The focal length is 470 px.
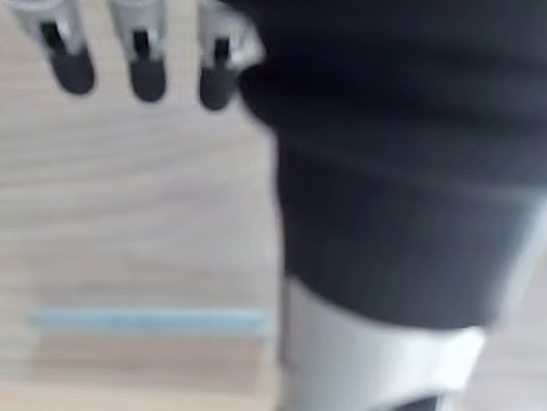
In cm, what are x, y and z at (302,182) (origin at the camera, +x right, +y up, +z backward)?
(0.4, 0.3, -7.0)

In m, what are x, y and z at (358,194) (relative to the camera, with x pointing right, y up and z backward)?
(0.011, 0.002, -0.065)

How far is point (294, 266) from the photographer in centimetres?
7.8

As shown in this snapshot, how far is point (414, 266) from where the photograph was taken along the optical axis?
0.068m

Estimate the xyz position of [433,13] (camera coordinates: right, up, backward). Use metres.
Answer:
(0.015, 0.019, -0.048)

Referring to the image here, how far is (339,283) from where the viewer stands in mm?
74

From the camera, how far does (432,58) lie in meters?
0.051

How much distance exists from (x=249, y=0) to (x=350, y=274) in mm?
41

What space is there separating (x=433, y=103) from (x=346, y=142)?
1.1cm

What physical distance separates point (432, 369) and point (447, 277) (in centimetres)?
1.9

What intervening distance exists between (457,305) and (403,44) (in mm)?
39

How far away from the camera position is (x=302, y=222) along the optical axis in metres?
0.073

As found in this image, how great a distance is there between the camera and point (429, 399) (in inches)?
3.34

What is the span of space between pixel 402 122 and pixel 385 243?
1.8 cm

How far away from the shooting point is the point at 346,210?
67mm

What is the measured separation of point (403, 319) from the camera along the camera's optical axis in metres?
0.073

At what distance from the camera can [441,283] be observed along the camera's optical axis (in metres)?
0.069
